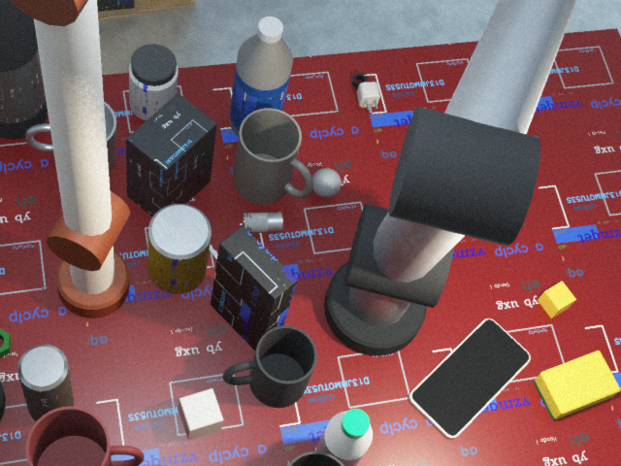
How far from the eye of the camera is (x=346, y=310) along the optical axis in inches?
54.43

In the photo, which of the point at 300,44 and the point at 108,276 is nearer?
the point at 108,276

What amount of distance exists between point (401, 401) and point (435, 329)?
0.109 metres

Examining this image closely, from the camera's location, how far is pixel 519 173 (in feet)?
2.984

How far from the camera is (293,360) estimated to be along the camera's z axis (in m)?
1.376

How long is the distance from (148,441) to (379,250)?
36.6 centimetres

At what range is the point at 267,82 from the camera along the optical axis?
1.386m

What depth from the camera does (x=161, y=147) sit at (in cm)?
132.3

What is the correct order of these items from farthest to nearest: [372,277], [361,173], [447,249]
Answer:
[361,173]
[372,277]
[447,249]

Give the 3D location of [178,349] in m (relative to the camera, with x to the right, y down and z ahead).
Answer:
(-0.162, 0.142, 1.366)

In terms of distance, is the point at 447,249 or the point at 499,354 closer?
the point at 447,249

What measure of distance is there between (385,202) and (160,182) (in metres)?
0.323

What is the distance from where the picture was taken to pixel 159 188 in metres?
1.359

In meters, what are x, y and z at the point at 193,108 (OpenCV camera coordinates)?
(-0.142, -0.151, 1.353)

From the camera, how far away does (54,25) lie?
2.882 ft

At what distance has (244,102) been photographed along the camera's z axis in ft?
4.721

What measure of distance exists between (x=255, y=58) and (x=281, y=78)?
4.4cm
